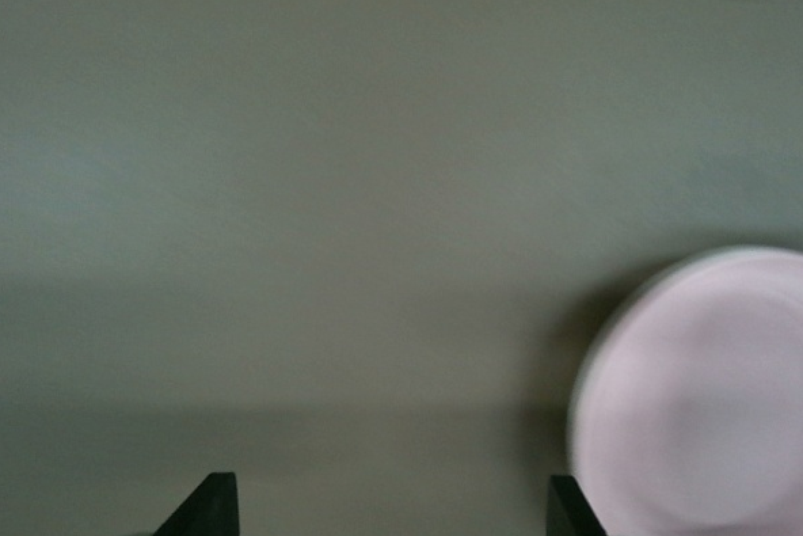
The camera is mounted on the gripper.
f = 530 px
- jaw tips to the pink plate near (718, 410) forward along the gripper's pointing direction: 5.1 inches
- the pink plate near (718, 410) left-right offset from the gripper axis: right: 6.9 inches
